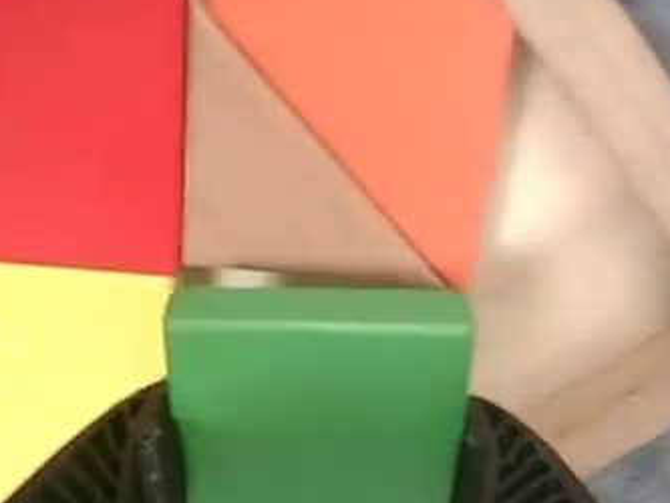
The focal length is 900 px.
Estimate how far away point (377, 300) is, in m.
0.114
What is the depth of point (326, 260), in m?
0.121
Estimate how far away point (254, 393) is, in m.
0.115
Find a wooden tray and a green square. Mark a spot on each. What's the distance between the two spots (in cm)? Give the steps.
Wooden tray: at (638, 296), depth ~ 12.9 cm
Green square: at (316, 397), depth ~ 11.5 cm
Difference in the image plane ~ 4.7 cm
Depth difference = 12.9 - 11.5 = 1.4 cm
Total distance = sqrt(difference in the image plane**2 + depth difference**2) = sqrt(4.7**2 + 1.4**2) = 4.9 cm
